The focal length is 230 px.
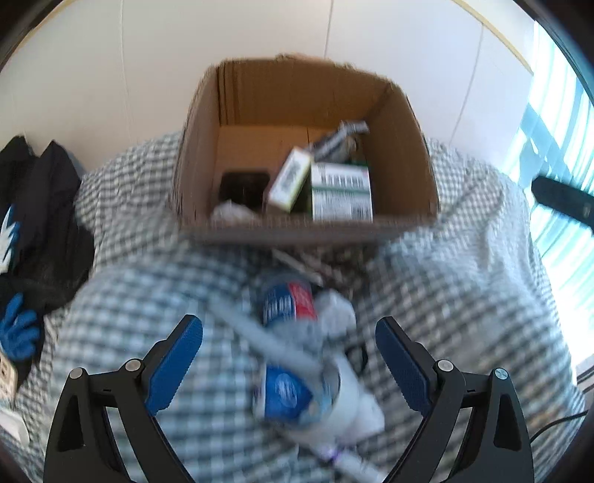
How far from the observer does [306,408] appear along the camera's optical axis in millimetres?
154

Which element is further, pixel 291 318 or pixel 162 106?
pixel 162 106

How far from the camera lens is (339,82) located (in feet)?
0.79

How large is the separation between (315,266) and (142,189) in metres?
0.28

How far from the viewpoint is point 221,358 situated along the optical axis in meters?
0.16

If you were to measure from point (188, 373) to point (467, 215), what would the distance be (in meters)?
0.51

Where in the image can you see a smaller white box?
[291, 178]

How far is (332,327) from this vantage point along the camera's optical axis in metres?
0.23

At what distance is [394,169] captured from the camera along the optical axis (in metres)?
0.27

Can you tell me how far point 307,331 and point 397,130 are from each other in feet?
0.89

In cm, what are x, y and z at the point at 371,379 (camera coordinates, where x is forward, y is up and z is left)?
(19.4, -12.8, -8.2)

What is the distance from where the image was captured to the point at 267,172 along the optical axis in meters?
0.32

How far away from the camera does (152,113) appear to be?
0.33 m

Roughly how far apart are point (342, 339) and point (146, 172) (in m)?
0.36

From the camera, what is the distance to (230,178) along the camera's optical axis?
289mm

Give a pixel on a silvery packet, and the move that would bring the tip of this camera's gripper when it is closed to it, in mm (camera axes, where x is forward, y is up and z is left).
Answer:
(338,135), offset (122, 178, -60)

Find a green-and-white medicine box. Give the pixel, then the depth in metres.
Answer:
[342,193], 0.237 metres

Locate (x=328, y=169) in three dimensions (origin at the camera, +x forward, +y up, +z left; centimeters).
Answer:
(23.8, 9.0, -4.3)

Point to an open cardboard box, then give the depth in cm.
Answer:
(402,123), 23.4 cm

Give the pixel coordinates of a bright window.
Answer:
[551,239]

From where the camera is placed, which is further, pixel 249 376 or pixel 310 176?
pixel 310 176

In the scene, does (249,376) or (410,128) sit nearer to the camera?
(249,376)
